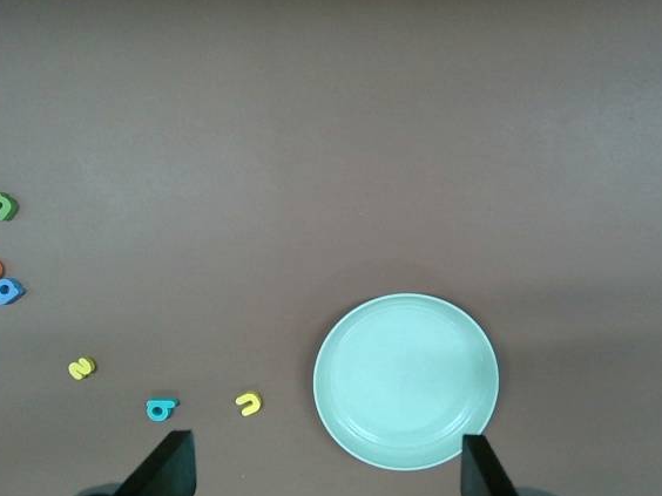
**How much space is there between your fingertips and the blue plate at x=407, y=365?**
34.6cm

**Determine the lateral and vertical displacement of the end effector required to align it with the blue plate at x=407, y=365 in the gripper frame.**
6.5cm right, then 7.5cm down

